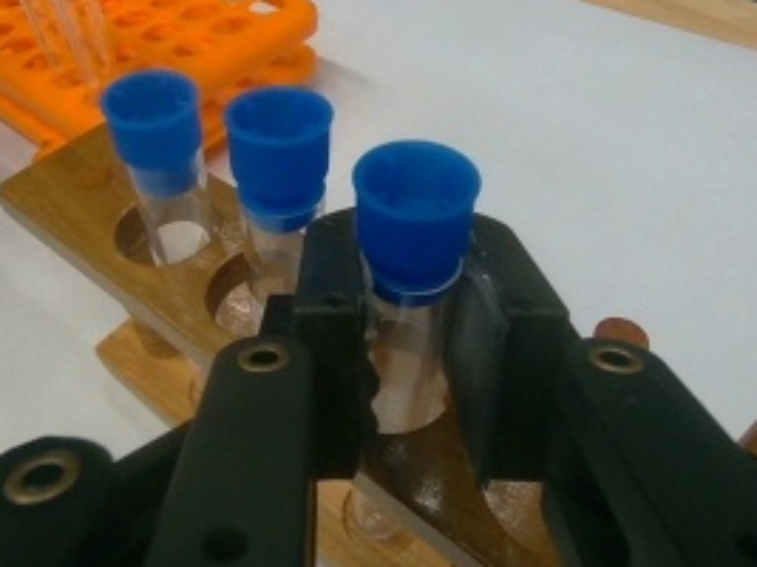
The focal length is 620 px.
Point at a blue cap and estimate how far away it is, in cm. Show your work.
Position in the image: (415, 182)
Edge pixels: (416, 143), (416, 299)
Apparent span = 299 - 143 = 156 px
True span ≈ 1.8 cm
Distance from the camera = focal length × true span / apparent span = 620 × 1.8 / 156 = 7.2 cm
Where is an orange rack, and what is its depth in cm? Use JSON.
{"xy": [199, 21], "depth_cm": 27.7}
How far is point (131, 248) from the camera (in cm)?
13.5
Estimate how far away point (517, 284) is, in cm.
7.6
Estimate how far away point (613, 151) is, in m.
0.271
